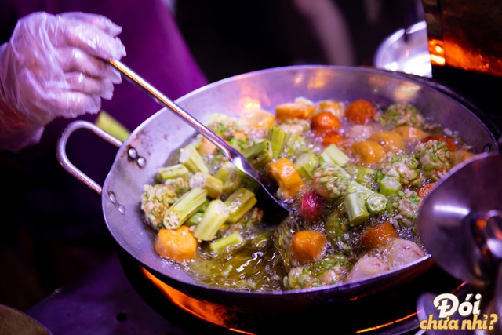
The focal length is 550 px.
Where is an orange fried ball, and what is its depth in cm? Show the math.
Pixel: (176, 244)
Opposite edges: (155, 240), (196, 248)
Size in the image = sqrt((196 - 155)**2 + (248 - 240)**2) = 42 px
True size ~ 3.7 cm
Depth = focal length * true size / size in the image = 550 * 3.7 / 42 = 48.5 cm
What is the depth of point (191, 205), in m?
0.517
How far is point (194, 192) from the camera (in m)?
0.526
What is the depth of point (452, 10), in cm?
48.3
